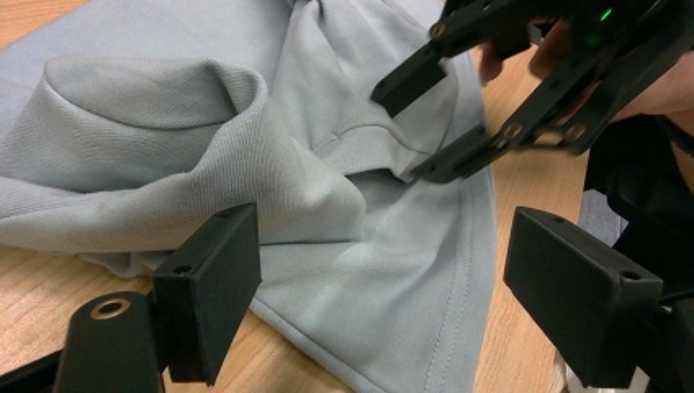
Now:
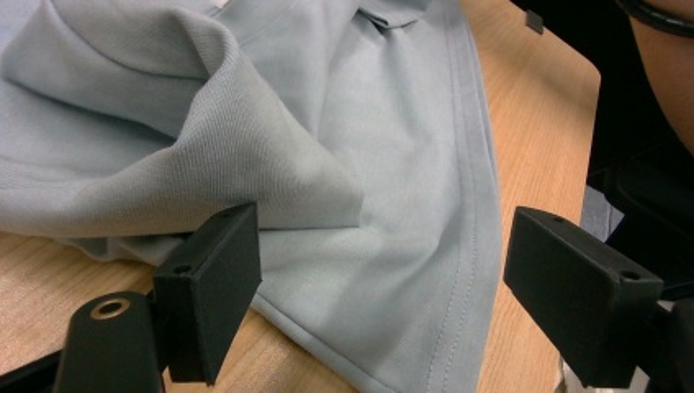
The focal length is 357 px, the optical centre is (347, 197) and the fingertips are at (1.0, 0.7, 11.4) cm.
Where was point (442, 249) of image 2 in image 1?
[439, 262]
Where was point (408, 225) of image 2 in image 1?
[407, 238]
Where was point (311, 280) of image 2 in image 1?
[315, 291]
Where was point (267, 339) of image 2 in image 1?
[273, 345]
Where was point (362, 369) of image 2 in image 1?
[363, 375]
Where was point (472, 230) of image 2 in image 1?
[468, 242]
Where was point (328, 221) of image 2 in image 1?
[330, 235]
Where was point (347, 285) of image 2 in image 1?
[349, 296]
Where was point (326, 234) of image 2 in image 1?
[328, 248]
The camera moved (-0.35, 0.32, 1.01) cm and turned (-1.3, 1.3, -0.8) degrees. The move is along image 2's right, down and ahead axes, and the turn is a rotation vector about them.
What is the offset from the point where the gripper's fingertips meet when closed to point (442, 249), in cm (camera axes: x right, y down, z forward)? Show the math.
Same point in image 1: (439, 262)
Lens distortion: small
Without the rotation = (439, 262) rotated by (1.3, -1.3, 0.8) degrees = (429, 255)
Shift in x = 429 - 442 = -13 px
Pixels from centre = 429 - 347 = 82 px
Depth = (focal length * move right - pixels from centre * move ahead) / shift = (357 * (-0.35) - 82 * 1.01) / (-13) = (-124.95 - 82.82) / (-13) = -207.77 / (-13) = 16.0 cm
Right of the camera = (x - centre x) * depth / focal length = (442 - 347) * 16.0 / 357 = 4.3 cm
Down from the camera = (y - centre y) * depth / focal length = (249 - 197) * 16.0 / 357 = 2.3 cm
From the fingertips = (right, down, depth) - fingertips = (4.3, 2.3, 16.0) - (1.0, 0.7, 11.4) = (3.3, 1.6, 4.6) cm
Between the fingers? no
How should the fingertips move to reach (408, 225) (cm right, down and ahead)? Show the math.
Same point in image 1: (407, 238)
Lens distortion: small
Without the rotation = (407, 238) rotated by (1.3, -1.3, 0.8) degrees = (398, 230)
Shift in x = 398 - 408 = -10 px
Pixels from centre = 398 - 347 = 51 px
Depth = (focal length * move right - pixels from centre * move ahead) / shift = (357 * (-0.35) - 51 * 1.01) / (-10) = (-124.95 - 51.51) / (-10) = -176.46 / (-10) = 17.6 cm
Right of the camera = (x - centre x) * depth / focal length = (408 - 347) * 17.6 / 357 = 3.0 cm
Down from the camera = (y - centre y) * depth / focal length = (225 - 197) * 17.6 / 357 = 1.4 cm
From the fingertips = (right, down, depth) - fingertips = (3.0, 1.4, 17.6) - (1.0, 0.7, 11.4) = (2.0, 0.7, 6.2) cm
Between the fingers? no
